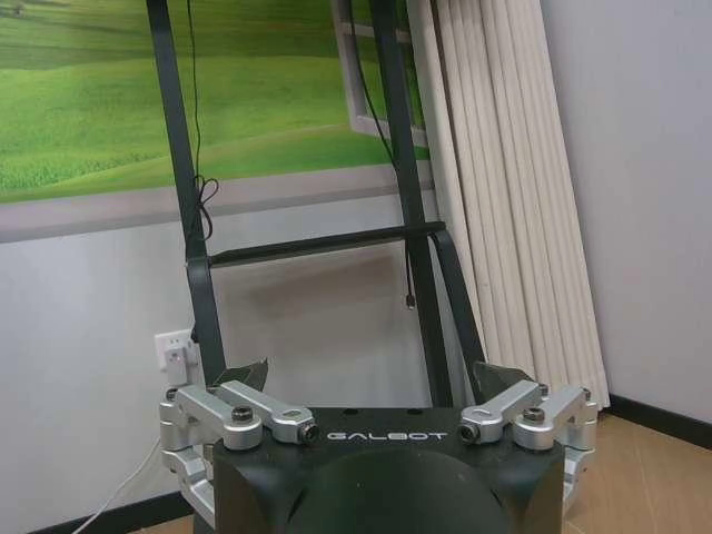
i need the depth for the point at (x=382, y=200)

About 116.8 centimeters.

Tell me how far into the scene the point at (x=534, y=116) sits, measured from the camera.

About 113.6 centimeters.

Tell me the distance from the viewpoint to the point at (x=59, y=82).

About 96.1 centimeters.

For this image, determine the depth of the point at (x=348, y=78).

About 114.5 centimeters.

